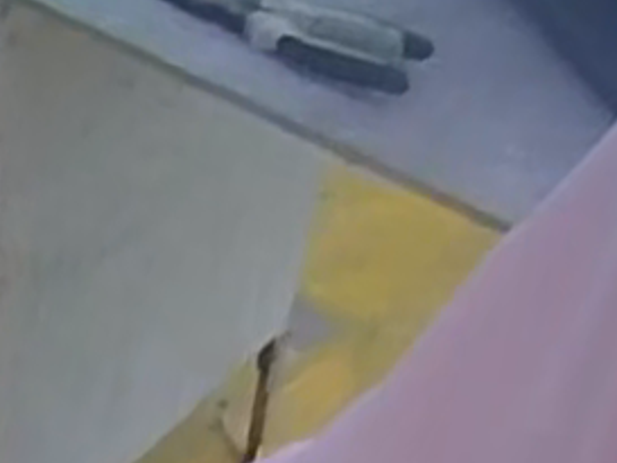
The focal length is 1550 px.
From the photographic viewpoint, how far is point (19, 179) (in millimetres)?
1129

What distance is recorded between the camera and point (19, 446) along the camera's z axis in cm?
139.9

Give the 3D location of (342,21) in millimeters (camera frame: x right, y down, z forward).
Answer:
(20, -126, 944)

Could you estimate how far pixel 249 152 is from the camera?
1.296 metres

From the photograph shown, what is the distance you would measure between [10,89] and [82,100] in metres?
0.057

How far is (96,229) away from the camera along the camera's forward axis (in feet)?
4.075

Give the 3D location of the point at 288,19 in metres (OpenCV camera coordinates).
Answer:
(-0.012, -0.128, 0.939)

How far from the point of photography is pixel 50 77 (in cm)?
104.6

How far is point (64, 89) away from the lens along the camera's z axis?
3.476ft

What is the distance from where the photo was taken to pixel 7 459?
1397mm

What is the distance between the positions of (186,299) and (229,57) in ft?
1.873

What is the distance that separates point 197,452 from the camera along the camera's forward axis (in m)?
1.955

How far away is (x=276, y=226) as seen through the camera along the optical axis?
1.463m

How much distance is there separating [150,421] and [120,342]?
0.574 ft

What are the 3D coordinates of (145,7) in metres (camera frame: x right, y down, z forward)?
(-0.098, -0.136, 0.937)
